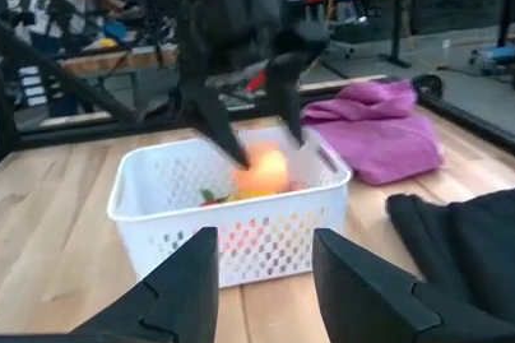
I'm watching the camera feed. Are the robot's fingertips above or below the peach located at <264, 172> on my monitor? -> below
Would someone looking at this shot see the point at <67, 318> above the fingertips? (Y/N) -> N
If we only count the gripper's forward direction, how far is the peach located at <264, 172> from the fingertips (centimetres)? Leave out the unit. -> 27.3
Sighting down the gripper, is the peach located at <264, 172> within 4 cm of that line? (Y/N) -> N
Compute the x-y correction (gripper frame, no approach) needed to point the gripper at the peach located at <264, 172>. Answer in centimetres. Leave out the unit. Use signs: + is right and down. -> (1.5, 8.0)
